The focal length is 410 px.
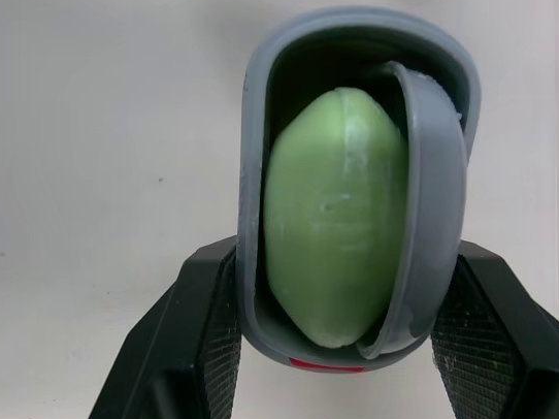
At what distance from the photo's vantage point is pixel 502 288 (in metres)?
0.07

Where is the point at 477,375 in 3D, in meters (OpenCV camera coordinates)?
(0.033, 0.028, 0.065)

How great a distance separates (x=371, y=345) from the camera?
2.78 inches

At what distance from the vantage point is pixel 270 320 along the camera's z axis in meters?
0.08

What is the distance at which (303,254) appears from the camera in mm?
65

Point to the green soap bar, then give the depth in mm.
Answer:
(334, 217), 62 mm

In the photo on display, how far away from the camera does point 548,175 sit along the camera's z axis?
16.8cm

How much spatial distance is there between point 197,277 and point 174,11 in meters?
0.12

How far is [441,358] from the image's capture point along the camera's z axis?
77 millimetres

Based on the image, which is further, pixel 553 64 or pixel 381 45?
pixel 553 64

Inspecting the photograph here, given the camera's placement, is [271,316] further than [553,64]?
No

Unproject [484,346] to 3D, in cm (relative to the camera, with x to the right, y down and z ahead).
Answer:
(3.3, 2.2, 6.3)

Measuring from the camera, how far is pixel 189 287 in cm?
6.6

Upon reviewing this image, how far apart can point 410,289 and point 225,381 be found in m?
0.03

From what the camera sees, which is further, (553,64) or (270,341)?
(553,64)

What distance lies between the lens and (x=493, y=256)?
7.1 centimetres

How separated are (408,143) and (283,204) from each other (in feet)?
0.07

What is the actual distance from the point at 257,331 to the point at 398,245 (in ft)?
0.10
